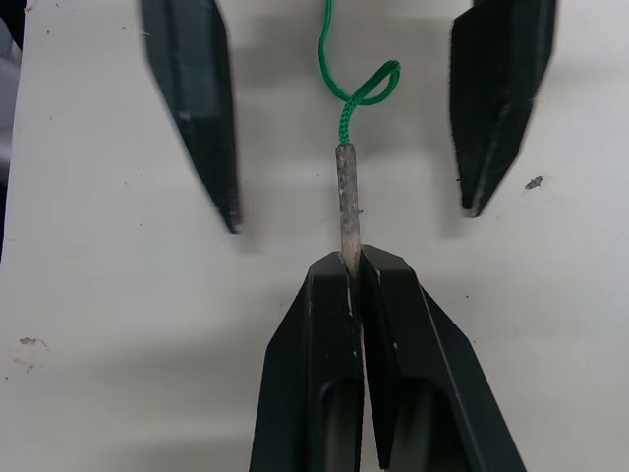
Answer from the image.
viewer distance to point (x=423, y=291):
7.5 cm.
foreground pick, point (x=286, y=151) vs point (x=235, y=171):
Point (x=235, y=171).
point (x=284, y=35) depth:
13.2 cm.
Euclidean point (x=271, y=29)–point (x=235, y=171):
7.2 cm.
